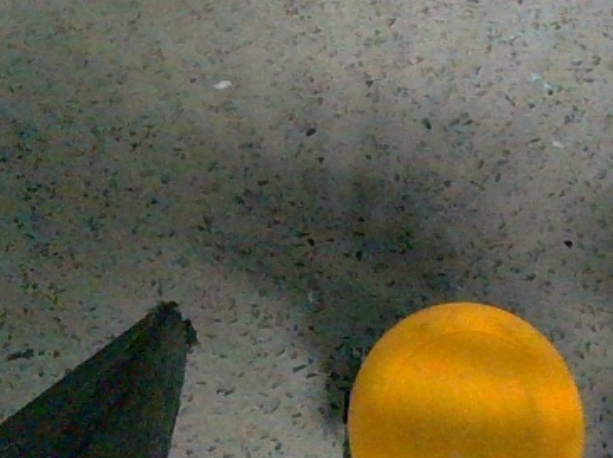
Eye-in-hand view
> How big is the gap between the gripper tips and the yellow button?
around 0.7 inches
